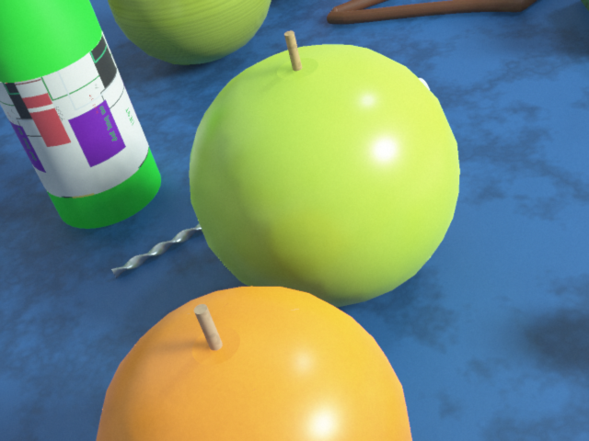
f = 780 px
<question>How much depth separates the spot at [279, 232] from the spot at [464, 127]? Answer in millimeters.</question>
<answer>98 mm</answer>
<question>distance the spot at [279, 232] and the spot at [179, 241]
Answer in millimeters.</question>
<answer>87 mm</answer>
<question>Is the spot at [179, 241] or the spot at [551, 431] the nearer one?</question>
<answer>The spot at [551, 431]</answer>
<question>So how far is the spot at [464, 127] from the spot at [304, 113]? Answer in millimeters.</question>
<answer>116 mm</answer>
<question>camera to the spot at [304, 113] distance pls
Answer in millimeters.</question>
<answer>190 mm</answer>
